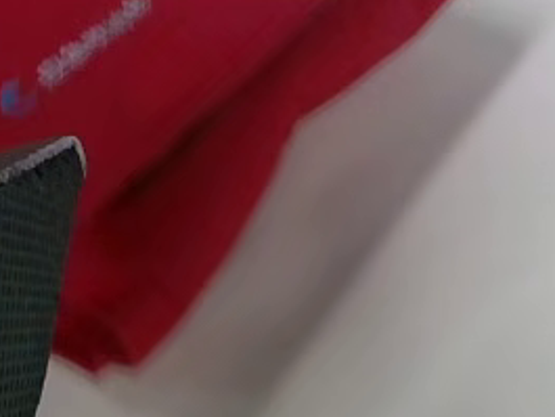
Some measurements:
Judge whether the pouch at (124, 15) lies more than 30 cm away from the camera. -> no
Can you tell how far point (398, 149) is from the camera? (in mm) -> 240 mm
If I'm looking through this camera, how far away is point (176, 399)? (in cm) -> 18.6 cm
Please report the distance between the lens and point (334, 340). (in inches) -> 7.8 in
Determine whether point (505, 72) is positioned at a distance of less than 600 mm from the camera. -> yes
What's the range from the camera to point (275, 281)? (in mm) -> 208 mm
